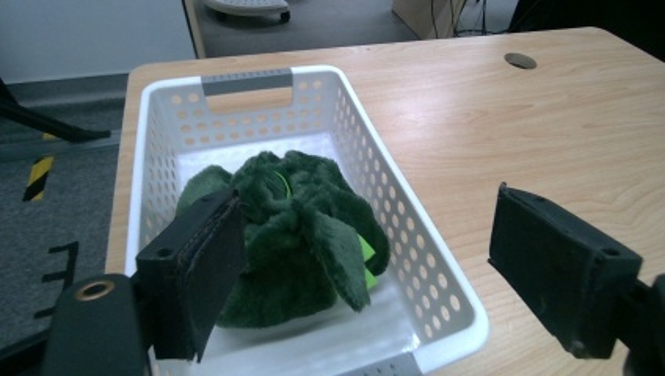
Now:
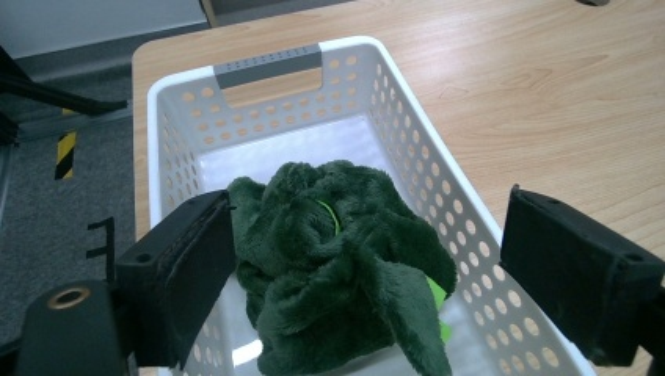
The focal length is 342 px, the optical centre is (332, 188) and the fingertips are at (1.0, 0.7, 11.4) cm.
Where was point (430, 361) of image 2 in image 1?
[351, 287]
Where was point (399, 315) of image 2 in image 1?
[329, 252]
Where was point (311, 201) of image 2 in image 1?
[269, 170]
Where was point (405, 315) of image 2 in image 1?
[335, 252]
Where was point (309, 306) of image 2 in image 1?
[258, 245]
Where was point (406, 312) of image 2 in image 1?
[336, 249]
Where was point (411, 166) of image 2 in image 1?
[360, 168]
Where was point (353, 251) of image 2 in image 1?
[299, 209]
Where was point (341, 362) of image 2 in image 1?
[284, 317]
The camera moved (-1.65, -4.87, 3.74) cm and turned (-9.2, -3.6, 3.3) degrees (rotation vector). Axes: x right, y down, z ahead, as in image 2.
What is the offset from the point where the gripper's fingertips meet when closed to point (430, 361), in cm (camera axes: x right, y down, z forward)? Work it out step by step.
Same point in image 1: (351, 287)
Lens distortion: small
With the camera's turn undone = (351, 287) rotated by (9.2, 3.6, -3.3) degrees = (376, 228)
Parallax in y = 228 - 361 = -133 px
Pixels from centre = 228 - 188 = 40 px
Depth = (focal length × move down - pixels from centre × move ahead) / parallax = (342 × (-4.87) - 40 × 3.74) / (-133) = (-1665.54 - 149.6) / (-133) = -1815.14 / (-133) = 13.6 cm
Right of the camera = (x - centre x) × depth / focal length = (430 - 332) × 13.6 / 342 = 3.9 cm
Down from the camera = (y - centre y) × depth / focal length = (361 - 188) × 13.6 / 342 = 6.9 cm
From the fingertips = (right, down, depth) - fingertips = (3.9, 6.9, 13.6) - (1.0, 0.7, 11.4) = (2.9, 6.2, 2.2) cm
Is that point where the fingertips would close? no
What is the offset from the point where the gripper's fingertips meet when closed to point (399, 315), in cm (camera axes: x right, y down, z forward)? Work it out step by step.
Same point in image 1: (329, 252)
Lens distortion: small
With the camera's turn undone = (329, 252) rotated by (9.2, 3.6, -3.3) degrees = (352, 196)
Parallax in y = 196 - 315 = -119 px
Pixels from centre = 196 - 188 = 8 px
Depth = (focal length × move down - pixels from centre × move ahead) / parallax = (342 × (-4.87) - 8 × 3.74) / (-119) = (-1665.54 - 29.92) / (-119) = -1695.46 / (-119) = 14.2 cm
Right of the camera = (x - centre x) × depth / focal length = (399 - 332) × 14.2 / 342 = 2.8 cm
Down from the camera = (y - centre y) × depth / focal length = (315 - 188) × 14.2 / 342 = 5.3 cm
From the fingertips = (right, down, depth) - fingertips = (2.8, 5.3, 14.2) - (1.0, 0.7, 11.4) = (1.8, 4.6, 2.8) cm
Is that point where the fingertips would close? no
